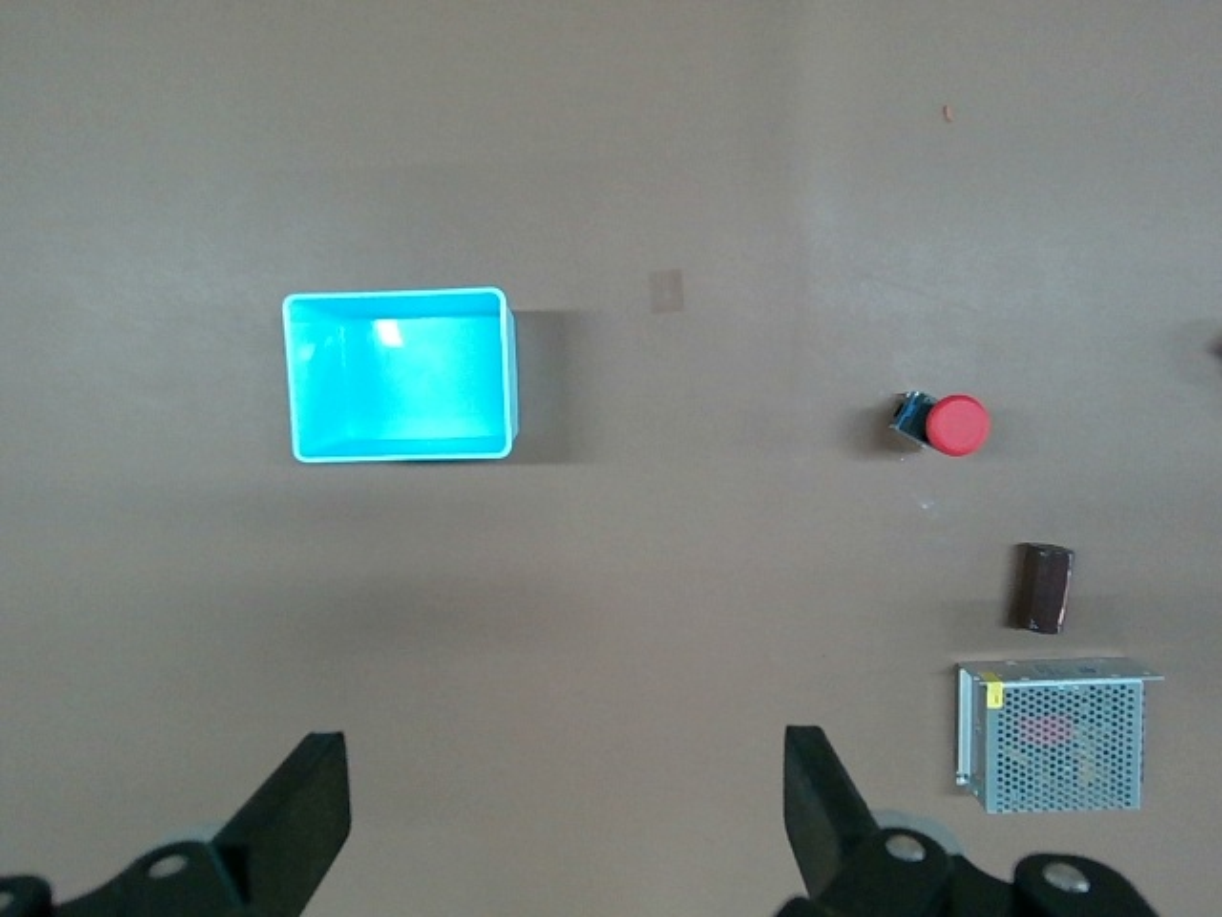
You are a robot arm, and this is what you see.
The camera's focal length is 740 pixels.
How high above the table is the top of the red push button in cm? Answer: 7.7 centimetres
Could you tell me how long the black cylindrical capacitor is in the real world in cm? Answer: 6.2 centimetres
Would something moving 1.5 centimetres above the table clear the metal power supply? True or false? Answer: false
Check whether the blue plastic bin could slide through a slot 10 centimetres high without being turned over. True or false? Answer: true
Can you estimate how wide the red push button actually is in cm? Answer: 4.0 centimetres
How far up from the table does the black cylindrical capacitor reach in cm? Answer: 2.0 centimetres
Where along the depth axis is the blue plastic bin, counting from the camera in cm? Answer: 54.3 centimetres
